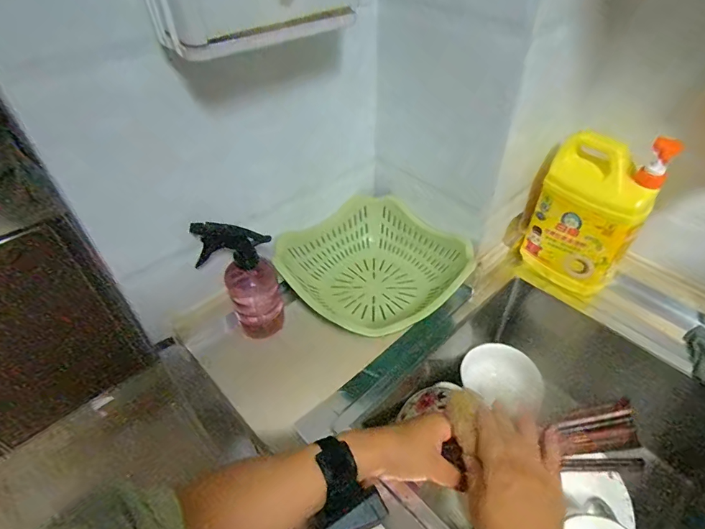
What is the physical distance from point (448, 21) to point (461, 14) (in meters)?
0.018

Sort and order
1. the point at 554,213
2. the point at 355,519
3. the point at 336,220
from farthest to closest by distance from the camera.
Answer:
the point at 336,220 > the point at 554,213 > the point at 355,519

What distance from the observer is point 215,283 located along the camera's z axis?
0.619m

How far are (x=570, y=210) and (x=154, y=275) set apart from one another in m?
0.601

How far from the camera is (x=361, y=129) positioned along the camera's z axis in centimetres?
63.7

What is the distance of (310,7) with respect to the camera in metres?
0.408

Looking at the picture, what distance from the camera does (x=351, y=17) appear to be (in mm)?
452

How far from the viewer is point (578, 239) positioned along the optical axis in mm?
599

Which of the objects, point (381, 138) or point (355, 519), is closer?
point (355, 519)

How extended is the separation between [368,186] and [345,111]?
15.9 cm

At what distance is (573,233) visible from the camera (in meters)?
0.600

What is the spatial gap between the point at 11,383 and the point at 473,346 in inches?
26.71

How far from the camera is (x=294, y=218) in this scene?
66.8 cm

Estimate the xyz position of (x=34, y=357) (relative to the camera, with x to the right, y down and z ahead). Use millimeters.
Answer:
(-413, 121, 564)

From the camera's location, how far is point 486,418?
1.461ft

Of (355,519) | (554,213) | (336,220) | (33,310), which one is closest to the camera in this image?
(355,519)

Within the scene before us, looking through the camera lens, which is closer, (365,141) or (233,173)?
(233,173)

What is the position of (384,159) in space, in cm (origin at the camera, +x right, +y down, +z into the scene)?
(5.6, -17.7, 70.1)

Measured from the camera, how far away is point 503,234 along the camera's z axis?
2.212 feet

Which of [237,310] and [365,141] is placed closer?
[237,310]

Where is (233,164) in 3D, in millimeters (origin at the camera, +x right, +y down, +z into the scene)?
(-155, -133, 558)

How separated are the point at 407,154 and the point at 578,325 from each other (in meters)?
0.447

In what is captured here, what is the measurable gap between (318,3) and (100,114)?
0.368 meters
